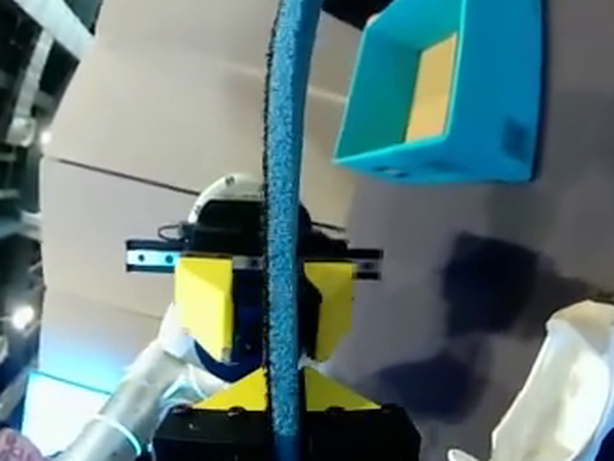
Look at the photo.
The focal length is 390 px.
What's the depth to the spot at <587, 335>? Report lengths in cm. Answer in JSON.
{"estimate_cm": 21.0}
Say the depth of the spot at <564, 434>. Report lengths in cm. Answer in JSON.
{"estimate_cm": 23.5}
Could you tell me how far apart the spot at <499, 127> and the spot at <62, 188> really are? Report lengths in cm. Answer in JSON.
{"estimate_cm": 170.6}
